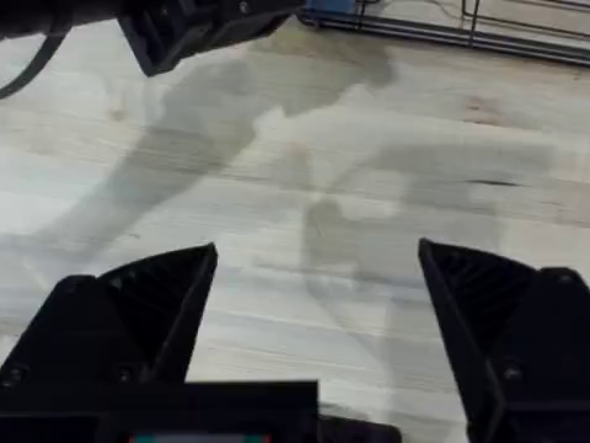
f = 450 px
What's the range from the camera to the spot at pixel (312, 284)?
About 48.8 cm.
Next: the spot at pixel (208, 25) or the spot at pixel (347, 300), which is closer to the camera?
The spot at pixel (208, 25).
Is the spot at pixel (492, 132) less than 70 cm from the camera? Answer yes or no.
Yes.
